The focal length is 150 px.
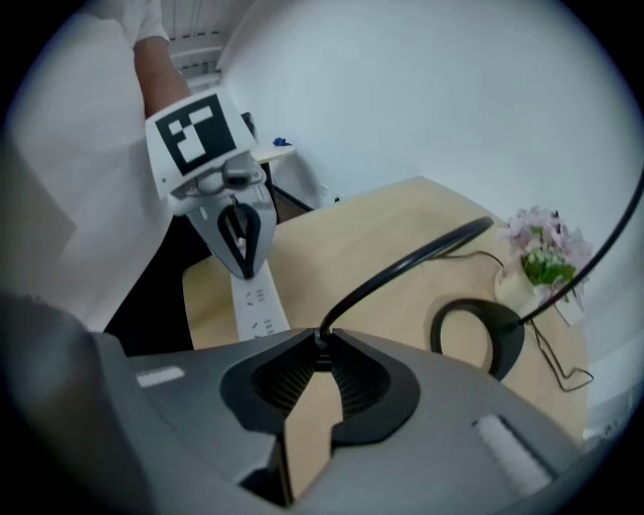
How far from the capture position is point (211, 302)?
0.20 m

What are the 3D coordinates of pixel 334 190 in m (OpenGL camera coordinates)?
(0.092, 0.542, -1.211)

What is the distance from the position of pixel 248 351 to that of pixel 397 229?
354mm

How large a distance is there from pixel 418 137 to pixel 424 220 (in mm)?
560

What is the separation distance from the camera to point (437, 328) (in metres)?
0.17

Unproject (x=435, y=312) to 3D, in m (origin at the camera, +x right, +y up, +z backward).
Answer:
(0.168, -0.086, -0.191)

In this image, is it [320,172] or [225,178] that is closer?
[225,178]

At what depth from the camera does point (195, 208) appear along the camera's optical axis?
12.3cm

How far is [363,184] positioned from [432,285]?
3.034 feet

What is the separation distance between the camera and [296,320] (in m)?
0.19

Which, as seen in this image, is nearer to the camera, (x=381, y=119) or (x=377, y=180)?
(x=381, y=119)

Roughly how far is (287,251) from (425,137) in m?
0.83

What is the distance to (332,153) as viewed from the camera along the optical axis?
1.02m

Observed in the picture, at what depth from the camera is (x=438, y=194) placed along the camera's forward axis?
51.2 centimetres

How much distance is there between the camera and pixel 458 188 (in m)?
0.55

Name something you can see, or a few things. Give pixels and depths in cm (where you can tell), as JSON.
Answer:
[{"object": "lamp plug", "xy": [320, 337], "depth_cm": 10.8}, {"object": "black cord", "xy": [413, 263]}]

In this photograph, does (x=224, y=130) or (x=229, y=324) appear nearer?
(x=224, y=130)

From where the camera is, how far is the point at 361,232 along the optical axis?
0.32m
